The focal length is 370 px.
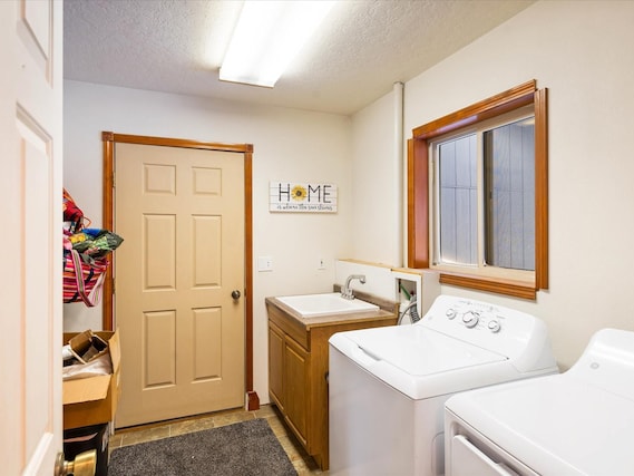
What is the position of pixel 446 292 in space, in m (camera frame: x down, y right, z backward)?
(0.33, 0.77, -2.24)

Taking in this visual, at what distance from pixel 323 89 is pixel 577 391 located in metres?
2.31

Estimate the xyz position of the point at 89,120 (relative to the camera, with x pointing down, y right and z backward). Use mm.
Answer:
(-799, -1552, -2577)

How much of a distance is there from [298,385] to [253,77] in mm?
1960

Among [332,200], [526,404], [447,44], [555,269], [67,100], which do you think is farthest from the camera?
[332,200]

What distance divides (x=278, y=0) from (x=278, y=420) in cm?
265

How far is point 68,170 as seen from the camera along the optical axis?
253 cm

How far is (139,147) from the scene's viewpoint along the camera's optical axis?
8.82 ft

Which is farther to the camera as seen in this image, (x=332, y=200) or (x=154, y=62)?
(x=332, y=200)

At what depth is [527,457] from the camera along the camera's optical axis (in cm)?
89

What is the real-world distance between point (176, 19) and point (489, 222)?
1.96 metres

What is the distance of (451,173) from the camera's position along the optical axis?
2432 mm

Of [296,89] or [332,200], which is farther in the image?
[332,200]

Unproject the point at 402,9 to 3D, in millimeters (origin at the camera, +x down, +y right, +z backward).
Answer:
(-1063, 400, -1741)

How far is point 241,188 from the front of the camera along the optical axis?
2954 mm

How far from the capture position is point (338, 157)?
3.27 metres

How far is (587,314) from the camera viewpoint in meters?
1.49

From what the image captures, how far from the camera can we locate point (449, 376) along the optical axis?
1313 millimetres

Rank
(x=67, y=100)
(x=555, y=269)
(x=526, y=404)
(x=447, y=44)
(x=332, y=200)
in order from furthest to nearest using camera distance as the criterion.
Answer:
1. (x=332, y=200)
2. (x=67, y=100)
3. (x=447, y=44)
4. (x=555, y=269)
5. (x=526, y=404)

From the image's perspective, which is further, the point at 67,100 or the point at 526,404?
the point at 67,100

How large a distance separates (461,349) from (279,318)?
4.80ft

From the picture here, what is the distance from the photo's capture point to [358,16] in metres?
1.79

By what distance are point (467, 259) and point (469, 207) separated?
0.32 meters
